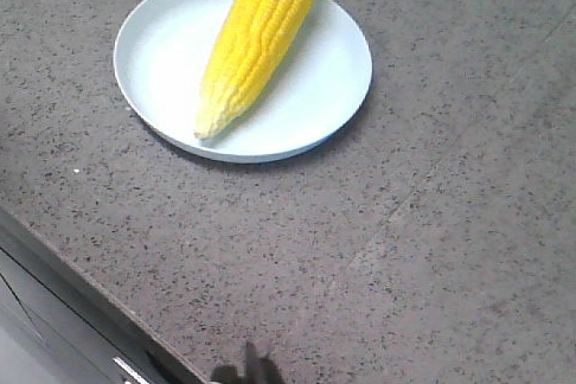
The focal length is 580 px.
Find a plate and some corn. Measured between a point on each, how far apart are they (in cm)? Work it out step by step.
Plate: pixel (318, 87), depth ~ 43.5 cm
Corn: pixel (270, 7), depth ~ 40.2 cm
Difference in the image plane ~ 5.8 cm
Depth difference = 43.5 - 40.2 = 3.3 cm
Total distance = sqrt(difference in the image plane**2 + depth difference**2) = sqrt(5.8**2 + 3.3**2) = 6.7 cm
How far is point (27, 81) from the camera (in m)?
0.427
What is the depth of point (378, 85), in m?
0.442
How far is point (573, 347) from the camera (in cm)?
34.2
